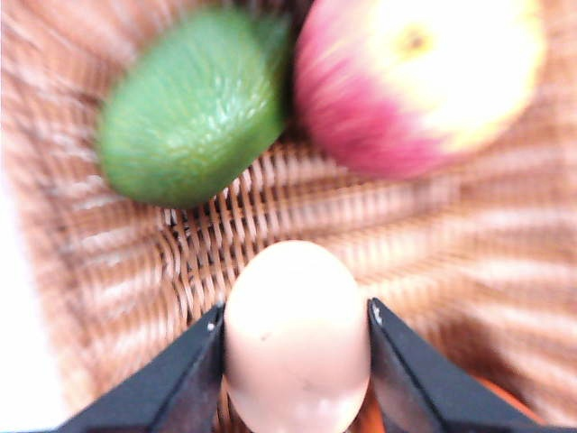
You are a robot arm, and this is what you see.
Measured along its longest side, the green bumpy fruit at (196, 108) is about 0.090 m.
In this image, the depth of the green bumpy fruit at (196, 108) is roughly 0.135 m.
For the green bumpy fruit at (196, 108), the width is 0.051 m.
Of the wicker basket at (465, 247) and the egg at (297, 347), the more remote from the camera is the wicker basket.
